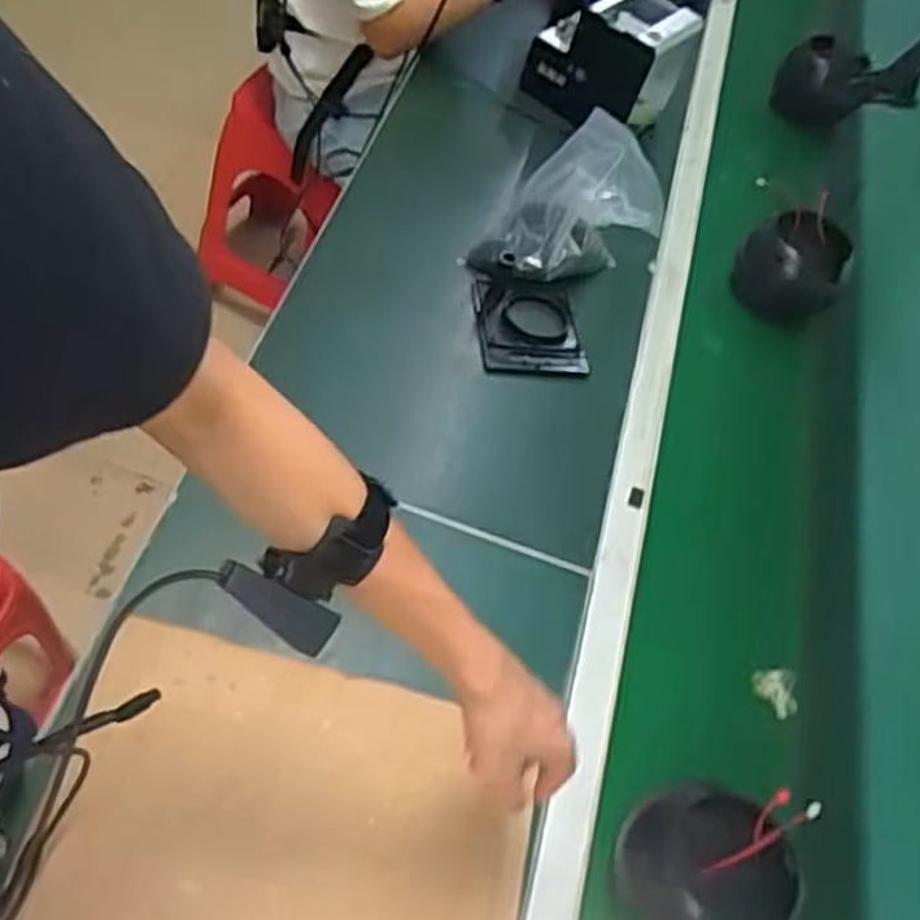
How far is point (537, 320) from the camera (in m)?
1.008
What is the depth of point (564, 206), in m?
0.972
